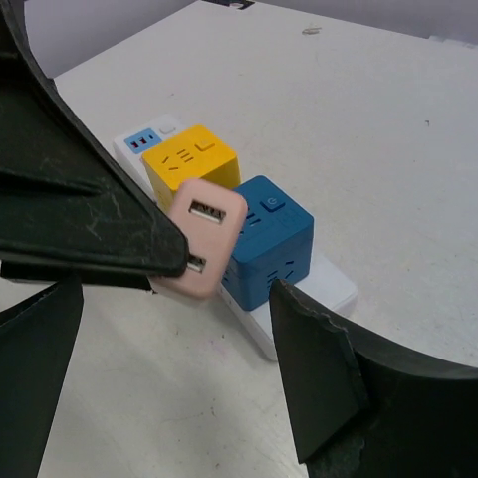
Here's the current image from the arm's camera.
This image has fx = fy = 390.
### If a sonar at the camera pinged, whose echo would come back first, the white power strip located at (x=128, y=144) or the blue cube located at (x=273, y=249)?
The blue cube.

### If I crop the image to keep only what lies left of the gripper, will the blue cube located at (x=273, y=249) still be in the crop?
No.

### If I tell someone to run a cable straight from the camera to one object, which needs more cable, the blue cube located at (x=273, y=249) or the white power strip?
The white power strip.

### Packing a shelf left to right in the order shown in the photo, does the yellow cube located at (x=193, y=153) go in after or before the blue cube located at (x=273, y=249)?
Before.

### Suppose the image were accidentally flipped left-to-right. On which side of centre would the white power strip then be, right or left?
Right.

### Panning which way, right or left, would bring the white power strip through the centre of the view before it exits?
Left.

